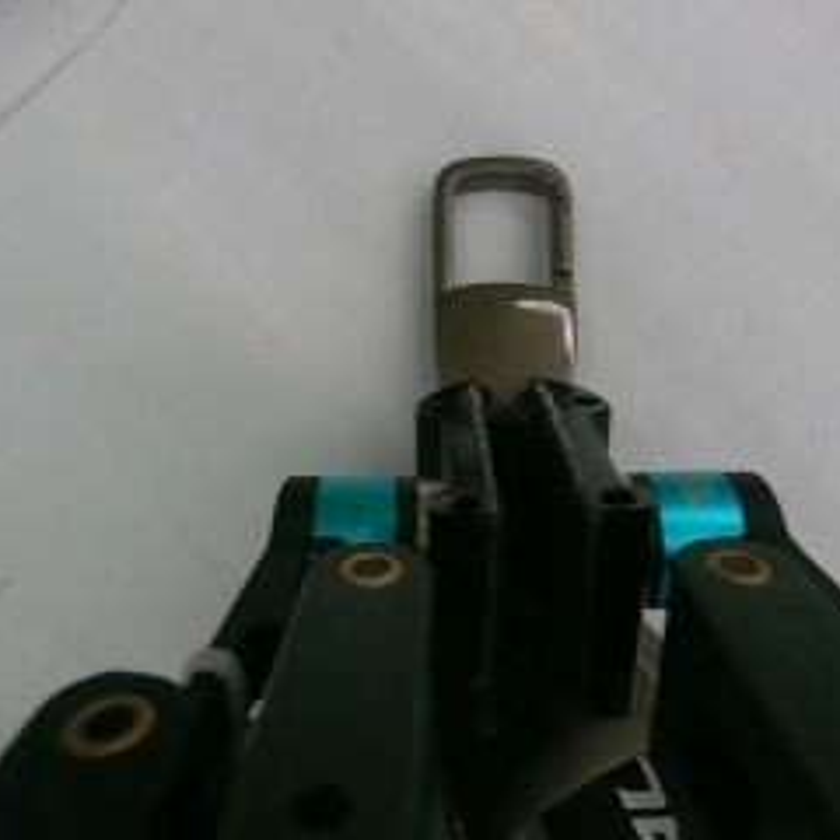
Not the length, the width: how wide is the dark metal snap hook at column 509, row 264 (metres)? Tell me briefly.
Answer: Around 0.019 meters, I'd say.
Range to the dark metal snap hook at column 509, row 264 (metres)? Answer in a sentence.
Answer: That's 0.118 meters.
